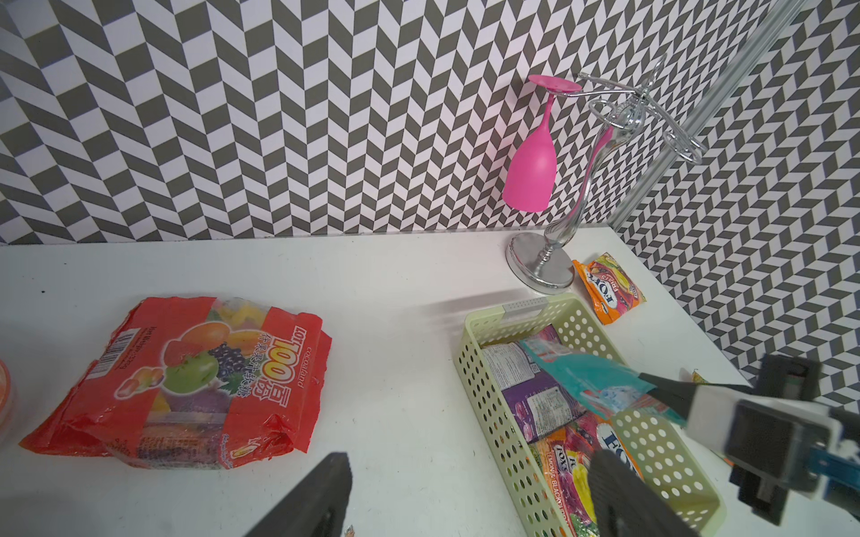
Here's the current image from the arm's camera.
[request] Under 72 centimeters from my fingertips to the red candy bag at (186, 372)?
A. No
B. Yes
[reply] B.
[request] Is the teal candy bag at (586, 376) found on the right side of the jaws from the camera's view?
A. Yes
B. No
[reply] A.
[request] Could you estimate how far the teal candy bag at (586, 376) is from the camera?
A. 258 centimeters
B. 60 centimeters
C. 125 centimeters
D. 29 centimeters
[reply] D.
